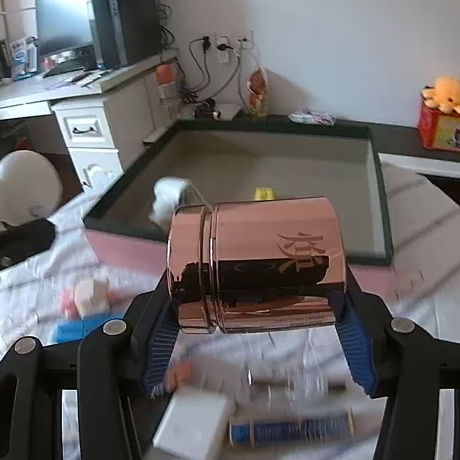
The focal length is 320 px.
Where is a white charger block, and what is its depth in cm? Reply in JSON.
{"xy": [191, 429], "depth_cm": 15.1}
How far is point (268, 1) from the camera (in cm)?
113.9
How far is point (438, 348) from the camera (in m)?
0.06
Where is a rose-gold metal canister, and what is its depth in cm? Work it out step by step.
Pixel: (260, 264)
Endpoints: (168, 272), (345, 261)
Size in pixels = sqrt((345 - 168)^2 + (272 - 261)^2) = 177 px
Real size ≈ 5.2 cm
Depth = focal length * real size / size in pixels = 320 * 5.2 / 177 = 9.4 cm
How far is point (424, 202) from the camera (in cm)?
34.3
